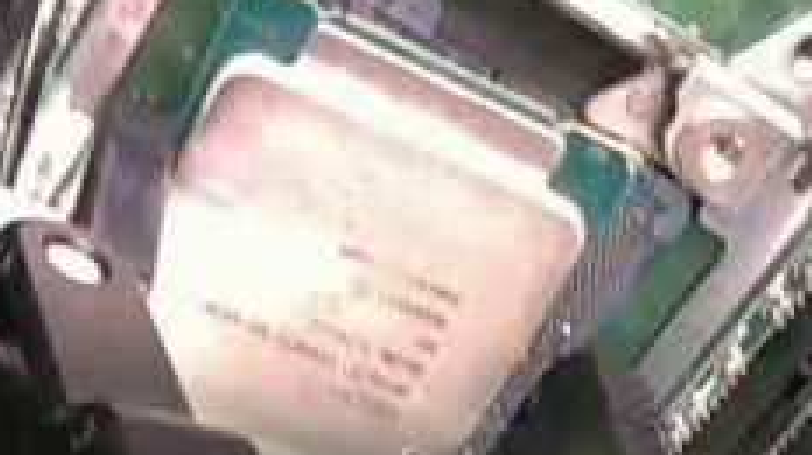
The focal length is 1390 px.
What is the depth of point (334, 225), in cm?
14.4
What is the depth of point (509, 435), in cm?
15.7
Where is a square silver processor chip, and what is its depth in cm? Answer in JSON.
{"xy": [369, 260], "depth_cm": 14.6}
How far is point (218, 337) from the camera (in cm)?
15.0
